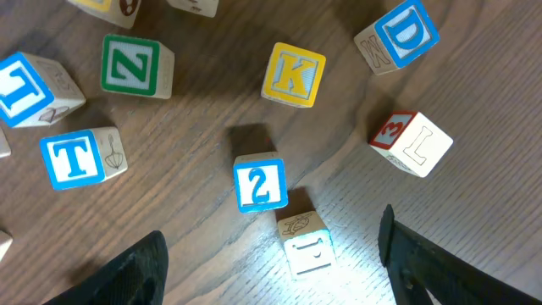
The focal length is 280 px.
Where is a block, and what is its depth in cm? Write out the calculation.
Position in the image: (294, 72)
Edges: (285, 103), (301, 48)
Apparent size = sqrt((301 - 285)**2 + (103 - 48)**2) = 57 px
Real size ~ 3.1 cm
Depth = focal length * real size / apparent size = 280 * 3.1 / 57 = 15.2 cm
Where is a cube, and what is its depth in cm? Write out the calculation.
Position in the image: (400, 37)
Edges: (383, 17), (413, 59)
Apparent size = sqrt((413 - 383)**2 + (59 - 17)**2) = 52 px
Real size ~ 3.0 cm
Depth = focal length * real size / apparent size = 280 * 3.0 / 52 = 16.2 cm
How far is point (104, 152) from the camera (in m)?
0.159
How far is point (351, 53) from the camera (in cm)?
18.6
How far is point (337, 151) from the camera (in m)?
0.194
